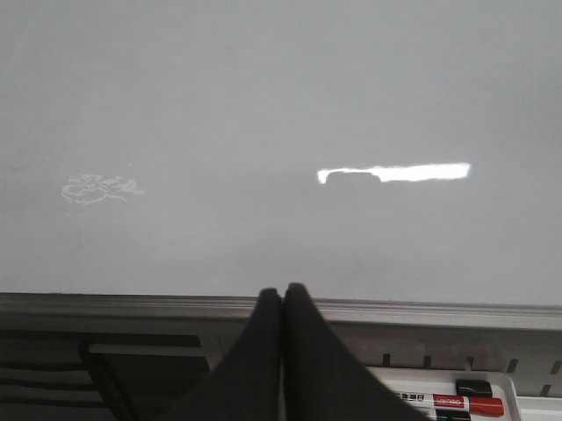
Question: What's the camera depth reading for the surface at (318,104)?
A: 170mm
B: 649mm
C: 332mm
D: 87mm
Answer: C

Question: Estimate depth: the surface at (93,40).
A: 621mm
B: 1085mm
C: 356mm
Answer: C

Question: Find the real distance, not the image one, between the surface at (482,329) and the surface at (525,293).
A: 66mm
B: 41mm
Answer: B

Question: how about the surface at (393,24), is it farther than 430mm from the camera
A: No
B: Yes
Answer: A

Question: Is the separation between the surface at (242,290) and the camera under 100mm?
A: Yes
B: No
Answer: B

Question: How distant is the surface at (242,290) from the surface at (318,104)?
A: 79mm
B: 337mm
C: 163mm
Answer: C

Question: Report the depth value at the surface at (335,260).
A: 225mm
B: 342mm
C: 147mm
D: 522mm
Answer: B

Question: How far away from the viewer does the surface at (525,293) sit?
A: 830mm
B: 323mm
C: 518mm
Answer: B

